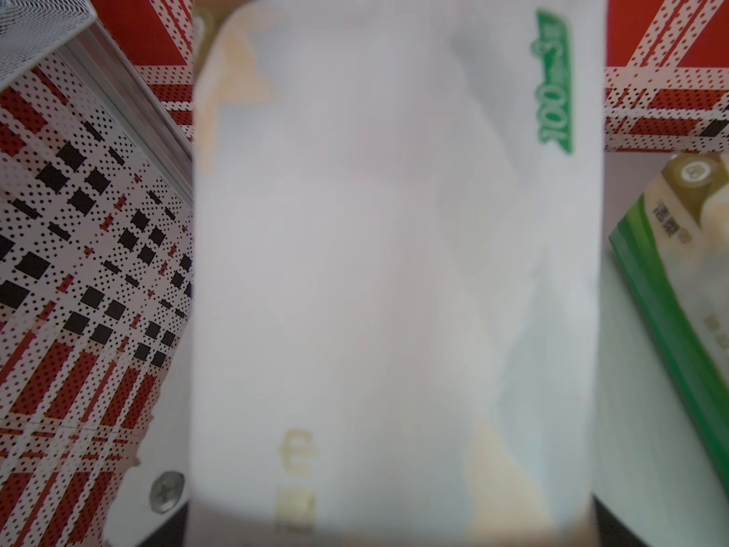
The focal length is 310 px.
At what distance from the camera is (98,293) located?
1.330 ft

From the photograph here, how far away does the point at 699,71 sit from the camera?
0.923ft

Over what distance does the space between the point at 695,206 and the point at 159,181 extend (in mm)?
568

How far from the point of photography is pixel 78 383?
0.391 meters

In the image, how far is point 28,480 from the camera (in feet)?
1.157

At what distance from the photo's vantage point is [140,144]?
43.0 cm

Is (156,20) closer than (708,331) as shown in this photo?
No

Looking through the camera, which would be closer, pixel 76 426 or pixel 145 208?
pixel 76 426

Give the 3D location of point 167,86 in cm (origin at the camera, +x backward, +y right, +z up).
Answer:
(-40.2, -24.2, 21.7)

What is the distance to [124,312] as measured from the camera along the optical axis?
0.440 m

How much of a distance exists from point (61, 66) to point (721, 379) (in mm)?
554

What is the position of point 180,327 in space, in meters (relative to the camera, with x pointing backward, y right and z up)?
(-0.538, -0.301, -0.083)

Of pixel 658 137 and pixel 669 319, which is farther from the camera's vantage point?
pixel 658 137

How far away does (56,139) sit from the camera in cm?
35.0

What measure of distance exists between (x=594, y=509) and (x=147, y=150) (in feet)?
1.787

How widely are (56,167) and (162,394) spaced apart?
1.167 ft

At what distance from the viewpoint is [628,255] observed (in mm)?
127
